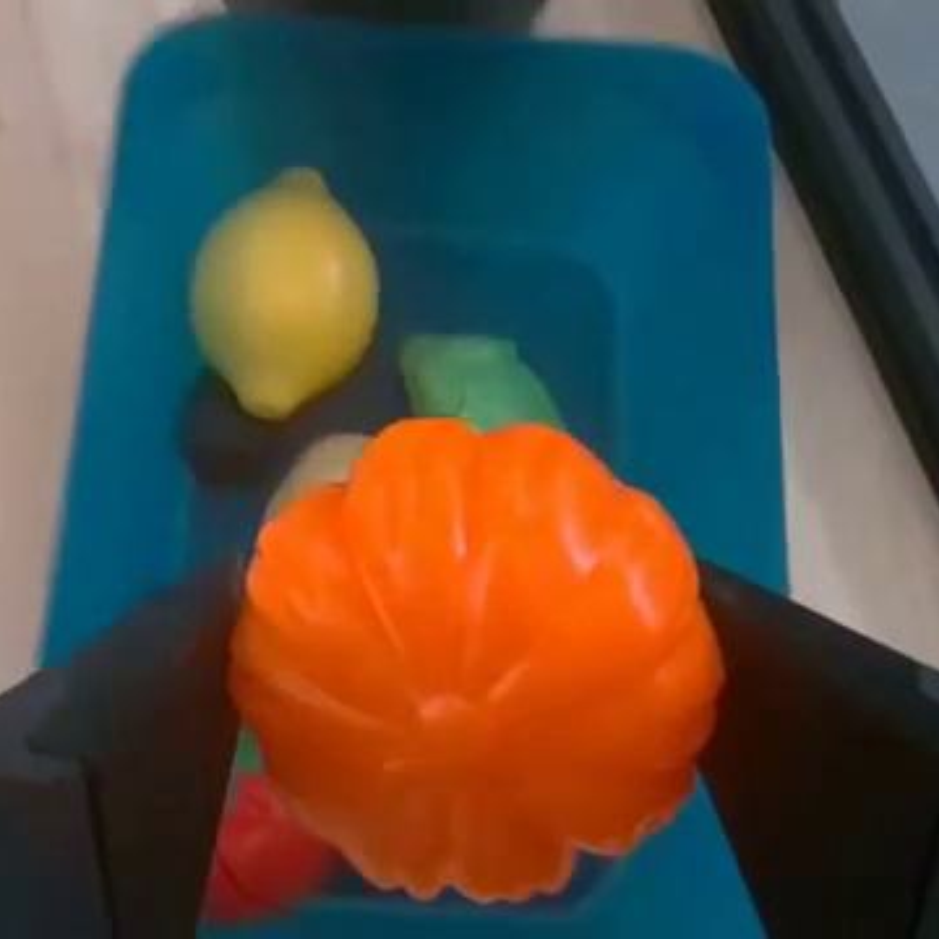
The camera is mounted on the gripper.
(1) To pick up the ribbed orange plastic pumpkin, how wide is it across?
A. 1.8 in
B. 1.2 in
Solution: A.
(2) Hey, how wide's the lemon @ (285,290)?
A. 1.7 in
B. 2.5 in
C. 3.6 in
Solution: A.
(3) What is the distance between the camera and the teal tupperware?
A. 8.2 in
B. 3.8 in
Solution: A.
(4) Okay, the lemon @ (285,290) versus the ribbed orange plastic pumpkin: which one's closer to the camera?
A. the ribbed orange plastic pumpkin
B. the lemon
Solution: A.
